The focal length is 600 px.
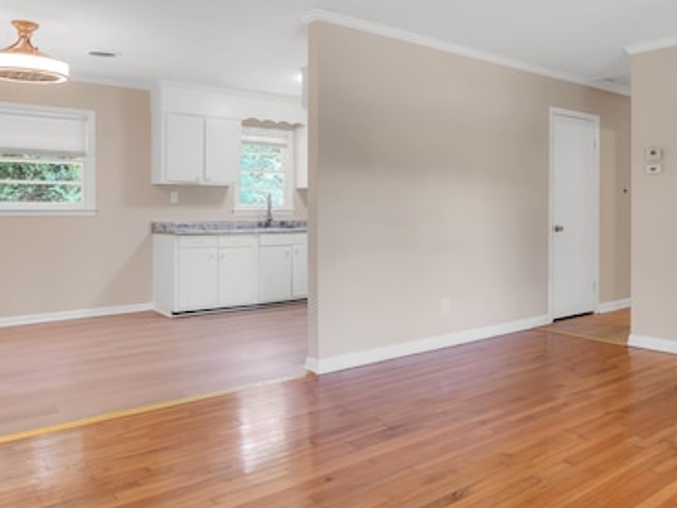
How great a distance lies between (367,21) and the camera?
4.22 meters

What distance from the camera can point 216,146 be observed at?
6984 mm

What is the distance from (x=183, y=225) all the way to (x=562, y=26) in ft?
15.1

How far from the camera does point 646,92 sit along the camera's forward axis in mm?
4688

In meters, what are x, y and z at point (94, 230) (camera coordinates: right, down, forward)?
(-2.54, -0.26, 6.54)

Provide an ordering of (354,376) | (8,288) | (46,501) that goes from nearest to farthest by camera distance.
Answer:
1. (46,501)
2. (354,376)
3. (8,288)

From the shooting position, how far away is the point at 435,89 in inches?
187

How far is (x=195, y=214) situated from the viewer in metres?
7.26

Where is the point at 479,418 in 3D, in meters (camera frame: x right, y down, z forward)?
(0.79, 0.90, 3.39)

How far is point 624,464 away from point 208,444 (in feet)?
6.49

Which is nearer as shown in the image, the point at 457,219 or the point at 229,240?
the point at 457,219

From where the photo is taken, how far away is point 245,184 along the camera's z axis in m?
7.64

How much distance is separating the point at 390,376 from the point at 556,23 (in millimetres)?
2773

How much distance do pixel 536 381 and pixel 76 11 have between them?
4.03m

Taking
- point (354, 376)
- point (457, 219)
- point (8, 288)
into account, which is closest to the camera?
point (354, 376)

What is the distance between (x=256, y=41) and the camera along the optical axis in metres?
4.89

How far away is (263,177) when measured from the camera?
780cm

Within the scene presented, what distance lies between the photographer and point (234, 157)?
7.15m

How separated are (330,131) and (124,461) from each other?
2377 millimetres

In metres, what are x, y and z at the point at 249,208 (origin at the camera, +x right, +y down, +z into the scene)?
(-1.10, -0.58, 7.60)

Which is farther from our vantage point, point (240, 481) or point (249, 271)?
point (249, 271)

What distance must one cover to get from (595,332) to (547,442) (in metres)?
2.78

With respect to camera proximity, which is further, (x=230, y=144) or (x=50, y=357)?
(x=230, y=144)
